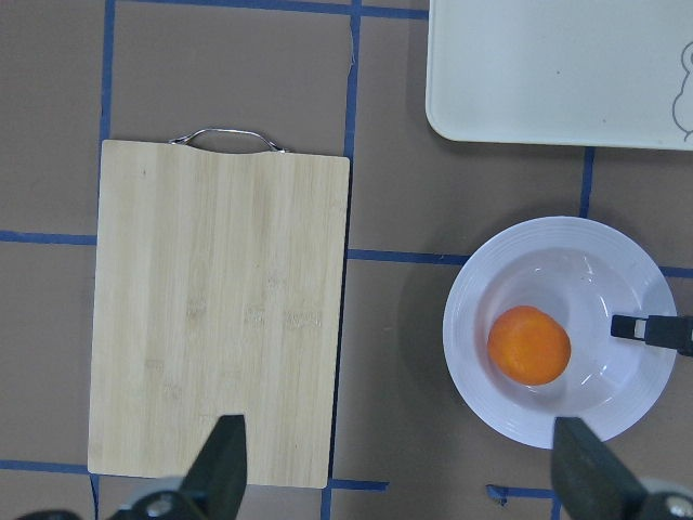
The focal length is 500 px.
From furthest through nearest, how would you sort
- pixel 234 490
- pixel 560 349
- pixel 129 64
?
pixel 129 64 → pixel 560 349 → pixel 234 490

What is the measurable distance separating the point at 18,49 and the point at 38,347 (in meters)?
0.30

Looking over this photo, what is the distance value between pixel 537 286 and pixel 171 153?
388mm

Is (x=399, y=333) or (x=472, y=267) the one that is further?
(x=399, y=333)

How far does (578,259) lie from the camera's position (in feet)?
1.61

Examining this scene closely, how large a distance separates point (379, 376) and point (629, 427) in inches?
10.59

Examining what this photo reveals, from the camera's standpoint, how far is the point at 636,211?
1.674 feet

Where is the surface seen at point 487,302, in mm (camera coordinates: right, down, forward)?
(134, 43, 491)

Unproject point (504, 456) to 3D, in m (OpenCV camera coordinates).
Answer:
(0.161, 0.208, 0.526)

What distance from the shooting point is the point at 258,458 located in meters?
0.52

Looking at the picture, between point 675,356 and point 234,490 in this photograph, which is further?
point 675,356

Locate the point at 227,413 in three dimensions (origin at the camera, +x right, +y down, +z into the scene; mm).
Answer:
(-126, 158, 513)

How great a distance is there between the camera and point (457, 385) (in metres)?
0.49

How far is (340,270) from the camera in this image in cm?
50.6

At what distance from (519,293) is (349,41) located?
0.30 meters

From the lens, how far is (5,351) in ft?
1.68

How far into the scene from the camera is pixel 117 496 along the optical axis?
1.715 ft

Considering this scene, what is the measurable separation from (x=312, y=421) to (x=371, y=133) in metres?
0.30

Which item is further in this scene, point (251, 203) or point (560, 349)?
point (251, 203)

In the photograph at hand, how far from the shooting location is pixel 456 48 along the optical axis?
1.623 ft

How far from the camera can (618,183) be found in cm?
50.8

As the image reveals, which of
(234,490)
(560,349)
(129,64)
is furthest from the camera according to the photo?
(129,64)
